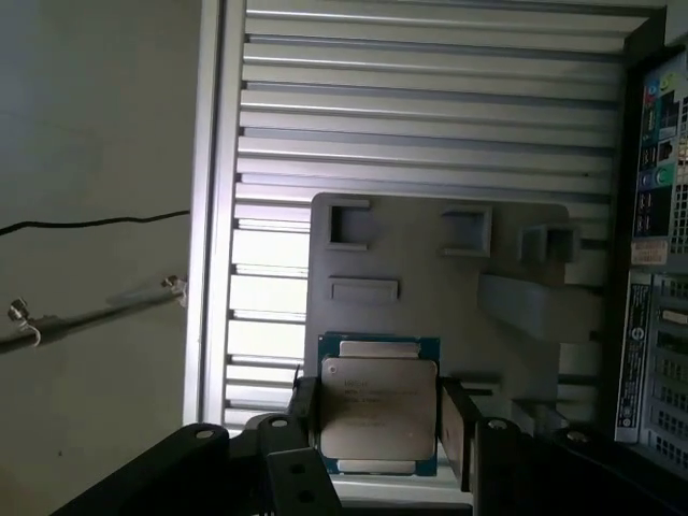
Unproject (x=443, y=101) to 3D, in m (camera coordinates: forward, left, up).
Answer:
(0.361, -0.084, 0.138)

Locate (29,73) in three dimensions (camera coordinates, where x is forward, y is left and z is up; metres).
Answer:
(1.209, 0.907, 0.546)

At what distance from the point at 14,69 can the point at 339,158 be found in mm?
1350

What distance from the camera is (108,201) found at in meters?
1.215

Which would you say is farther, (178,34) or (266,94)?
(178,34)

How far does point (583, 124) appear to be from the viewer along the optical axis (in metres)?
0.359

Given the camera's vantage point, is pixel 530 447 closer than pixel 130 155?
Yes

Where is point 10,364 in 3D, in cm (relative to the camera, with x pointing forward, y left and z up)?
(122.3, 97.5, -29.6)

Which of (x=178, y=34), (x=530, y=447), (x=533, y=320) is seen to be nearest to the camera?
(x=530, y=447)

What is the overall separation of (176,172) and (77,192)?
11.72 inches

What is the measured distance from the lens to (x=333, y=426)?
0.516 feet

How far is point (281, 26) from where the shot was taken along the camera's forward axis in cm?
36.1

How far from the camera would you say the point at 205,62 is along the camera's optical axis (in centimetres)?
36.2

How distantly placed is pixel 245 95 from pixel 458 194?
20.1 centimetres

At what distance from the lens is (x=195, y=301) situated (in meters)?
0.367

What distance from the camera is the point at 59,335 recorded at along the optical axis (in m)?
0.499

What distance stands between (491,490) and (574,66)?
1.252 ft

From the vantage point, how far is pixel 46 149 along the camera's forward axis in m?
1.215

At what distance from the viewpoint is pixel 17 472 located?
4.085 feet

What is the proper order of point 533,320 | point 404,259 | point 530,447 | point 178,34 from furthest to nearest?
point 178,34
point 404,259
point 533,320
point 530,447

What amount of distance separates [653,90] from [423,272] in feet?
0.745

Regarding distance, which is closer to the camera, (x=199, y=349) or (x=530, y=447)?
(x=530, y=447)

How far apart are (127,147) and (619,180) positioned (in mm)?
1242
